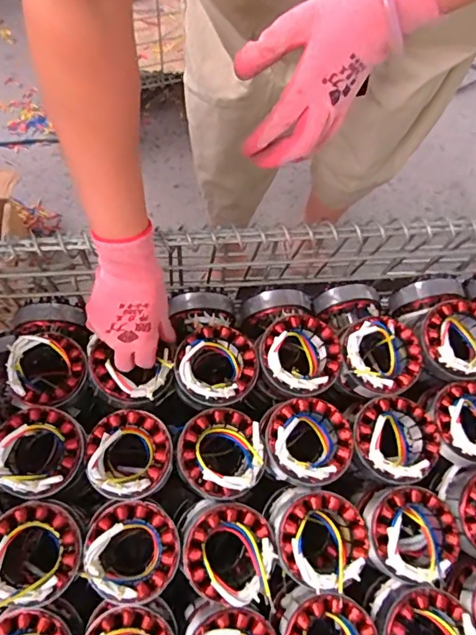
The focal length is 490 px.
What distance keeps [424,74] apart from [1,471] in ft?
2.01

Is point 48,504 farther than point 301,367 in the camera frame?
No

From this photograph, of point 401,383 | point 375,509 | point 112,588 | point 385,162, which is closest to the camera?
point 112,588

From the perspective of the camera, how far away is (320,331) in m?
0.53

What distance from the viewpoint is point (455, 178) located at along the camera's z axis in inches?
45.84

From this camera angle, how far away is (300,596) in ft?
1.53

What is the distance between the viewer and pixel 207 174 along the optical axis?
0.72 m

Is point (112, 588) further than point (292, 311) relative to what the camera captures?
No

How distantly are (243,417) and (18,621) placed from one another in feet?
0.90

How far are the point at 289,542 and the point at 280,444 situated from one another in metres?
0.09

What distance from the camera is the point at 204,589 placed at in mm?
436

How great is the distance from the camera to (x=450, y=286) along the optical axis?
61.2 cm

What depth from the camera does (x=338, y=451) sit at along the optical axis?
1.594ft

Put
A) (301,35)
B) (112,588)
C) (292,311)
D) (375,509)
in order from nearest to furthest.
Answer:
1. (301,35)
2. (112,588)
3. (375,509)
4. (292,311)

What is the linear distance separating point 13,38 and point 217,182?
2.694ft

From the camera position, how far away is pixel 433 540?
0.48 metres

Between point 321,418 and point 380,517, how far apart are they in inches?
4.22

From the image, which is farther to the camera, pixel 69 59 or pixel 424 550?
pixel 424 550

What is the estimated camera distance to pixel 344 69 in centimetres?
38.0

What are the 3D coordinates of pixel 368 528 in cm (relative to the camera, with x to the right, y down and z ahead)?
(12.4, 20.2, 46.7)

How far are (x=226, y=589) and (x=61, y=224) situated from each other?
819mm

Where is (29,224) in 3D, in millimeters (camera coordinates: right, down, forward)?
(-436, -194, 1003)

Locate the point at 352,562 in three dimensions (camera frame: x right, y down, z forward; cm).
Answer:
(10.6, 22.7, 45.2)
